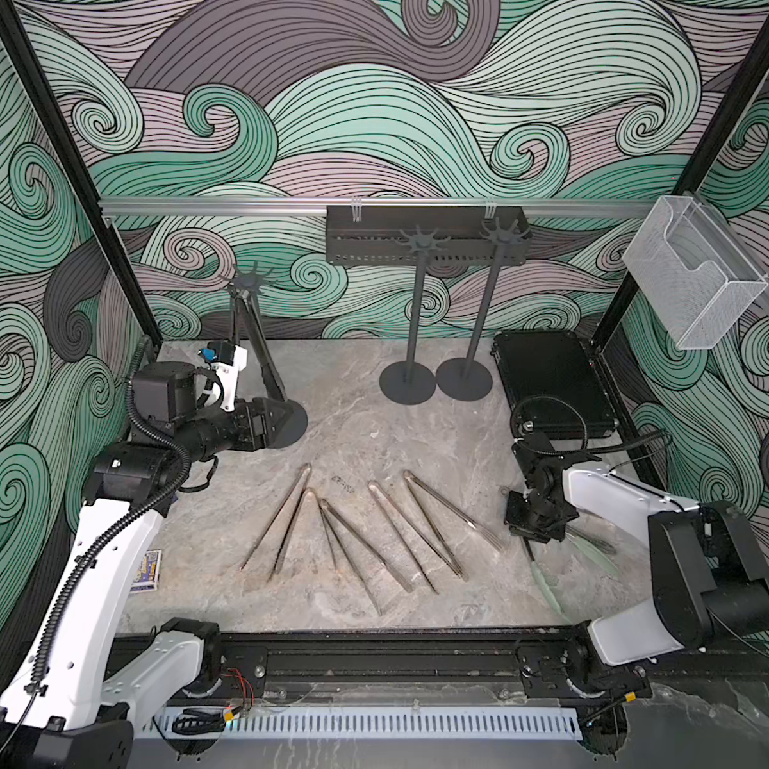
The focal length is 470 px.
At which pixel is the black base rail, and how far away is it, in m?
(554, 661), 0.750 m
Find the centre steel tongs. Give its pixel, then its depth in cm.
(345, 539), 89.7 cm
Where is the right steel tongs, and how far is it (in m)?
(377, 503), 0.941 m
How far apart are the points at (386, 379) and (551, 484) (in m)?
0.544
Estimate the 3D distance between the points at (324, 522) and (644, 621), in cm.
53.6
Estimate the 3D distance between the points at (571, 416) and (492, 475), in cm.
22.2
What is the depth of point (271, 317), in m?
1.238
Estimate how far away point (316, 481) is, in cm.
98.2
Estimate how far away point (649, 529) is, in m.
0.481
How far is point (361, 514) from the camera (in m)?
0.933
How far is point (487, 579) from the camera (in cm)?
85.1
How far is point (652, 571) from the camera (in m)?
0.489
